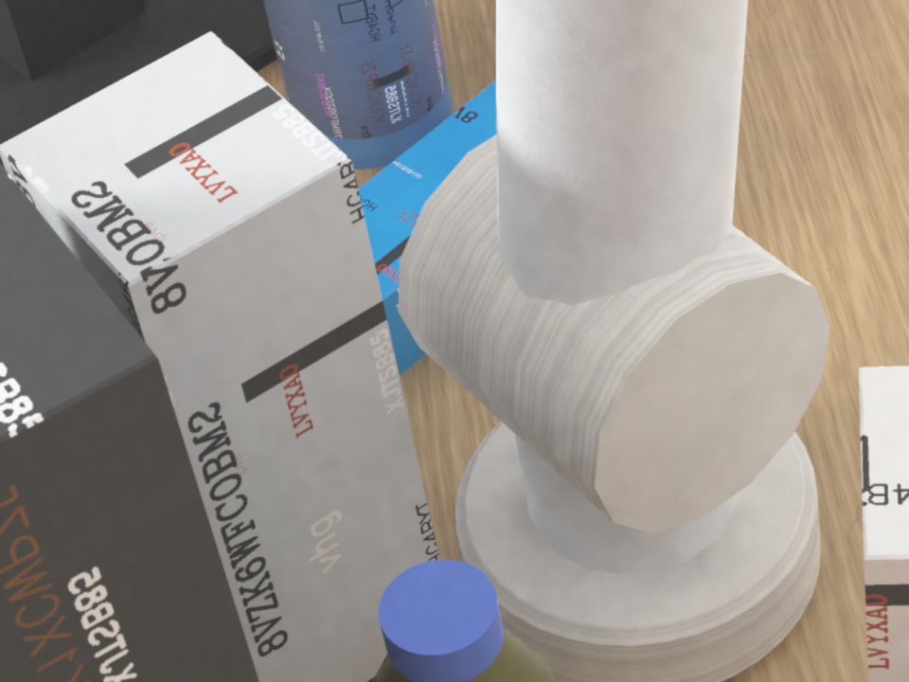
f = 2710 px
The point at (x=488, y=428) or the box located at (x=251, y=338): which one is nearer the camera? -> the box located at (x=251, y=338)
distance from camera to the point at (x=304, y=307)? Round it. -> 72 centimetres
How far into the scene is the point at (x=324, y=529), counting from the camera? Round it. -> 78 centimetres
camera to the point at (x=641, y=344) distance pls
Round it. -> 72 centimetres
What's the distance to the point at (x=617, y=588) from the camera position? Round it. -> 81 centimetres
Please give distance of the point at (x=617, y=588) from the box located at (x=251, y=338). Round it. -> 15 centimetres
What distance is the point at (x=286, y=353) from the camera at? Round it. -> 73 centimetres
